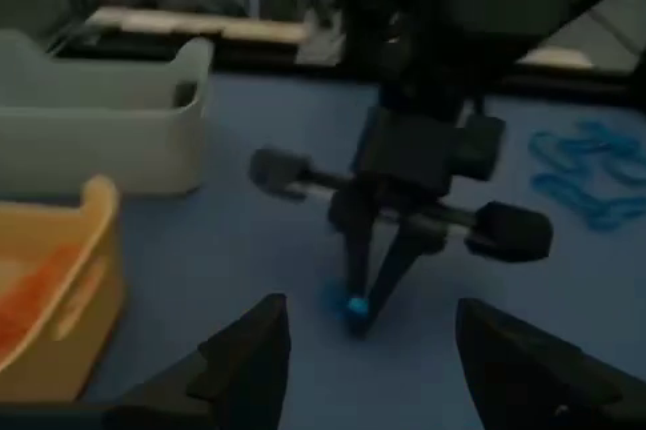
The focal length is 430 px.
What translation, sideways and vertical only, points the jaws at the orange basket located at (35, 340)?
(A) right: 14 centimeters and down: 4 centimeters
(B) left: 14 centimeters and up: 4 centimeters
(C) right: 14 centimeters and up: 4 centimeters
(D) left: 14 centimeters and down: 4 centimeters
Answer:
D
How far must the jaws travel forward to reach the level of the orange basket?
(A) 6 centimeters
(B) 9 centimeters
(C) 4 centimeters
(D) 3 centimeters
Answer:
A
